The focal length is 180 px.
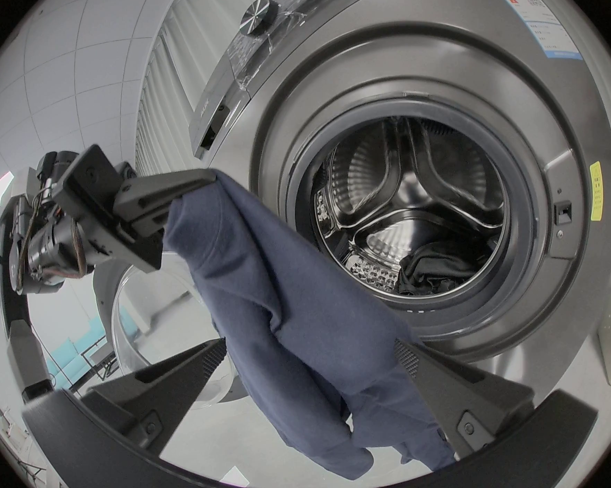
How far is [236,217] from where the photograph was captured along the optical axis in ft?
0.35

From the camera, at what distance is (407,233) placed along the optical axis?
0.46 meters

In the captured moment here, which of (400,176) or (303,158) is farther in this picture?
(400,176)

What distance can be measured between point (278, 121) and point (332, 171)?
0.33m

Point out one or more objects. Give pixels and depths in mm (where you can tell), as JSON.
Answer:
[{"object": "drum", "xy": [417, 213], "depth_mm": 411}, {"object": "hanging cloth", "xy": [305, 331]}]

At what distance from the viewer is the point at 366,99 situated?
0.457 ft

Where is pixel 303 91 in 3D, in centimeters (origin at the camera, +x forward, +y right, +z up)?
(16.7, -0.2, 17.4)

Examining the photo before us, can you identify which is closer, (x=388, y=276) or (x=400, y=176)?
(x=400, y=176)

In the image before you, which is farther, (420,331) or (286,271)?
(420,331)

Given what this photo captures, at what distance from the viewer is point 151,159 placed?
6.153 feet

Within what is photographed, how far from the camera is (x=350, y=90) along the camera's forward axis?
14.6 centimetres

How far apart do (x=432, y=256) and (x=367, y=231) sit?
0.25m

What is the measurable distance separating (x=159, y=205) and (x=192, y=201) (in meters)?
0.03

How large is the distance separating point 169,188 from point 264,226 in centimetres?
6.7

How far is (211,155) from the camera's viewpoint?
0.31 metres

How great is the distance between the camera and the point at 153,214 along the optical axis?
0.10 meters

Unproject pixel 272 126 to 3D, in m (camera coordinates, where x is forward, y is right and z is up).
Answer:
(0.214, -0.044, 0.158)

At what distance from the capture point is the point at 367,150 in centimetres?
42.7
